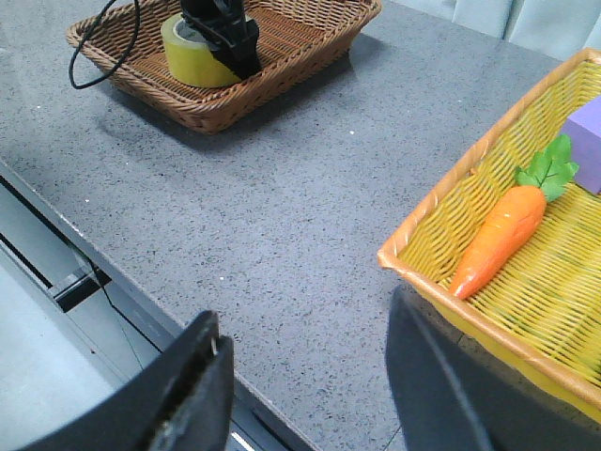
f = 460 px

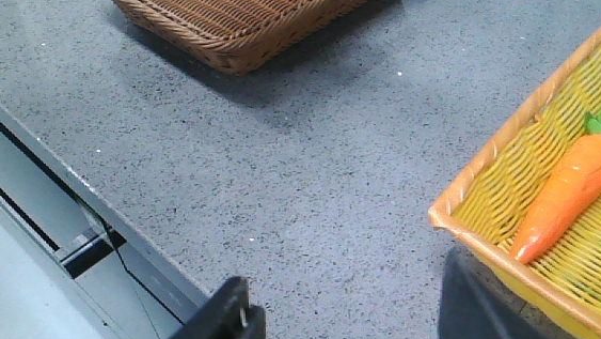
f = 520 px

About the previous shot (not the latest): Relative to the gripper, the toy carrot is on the right.
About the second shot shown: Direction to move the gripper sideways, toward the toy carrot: right.
